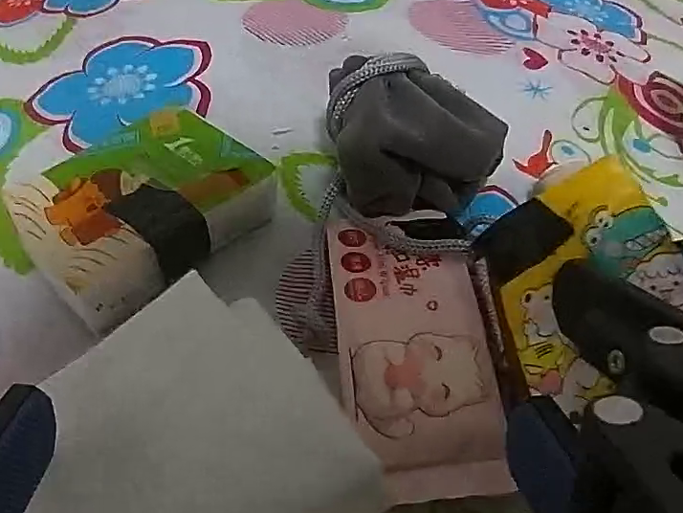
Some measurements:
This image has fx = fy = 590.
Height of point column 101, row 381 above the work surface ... 29 millimetres.
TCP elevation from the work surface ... 21 millimetres.
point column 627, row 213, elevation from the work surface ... 48 millimetres.
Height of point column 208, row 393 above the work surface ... 30 millimetres.
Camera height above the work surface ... 140 millimetres.
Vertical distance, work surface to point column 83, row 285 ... 23 millimetres.
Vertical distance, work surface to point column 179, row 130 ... 23 millimetres.
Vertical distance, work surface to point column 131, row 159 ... 23 millimetres.
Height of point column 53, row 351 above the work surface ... 0 millimetres.
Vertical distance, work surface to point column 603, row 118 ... 0 millimetres.
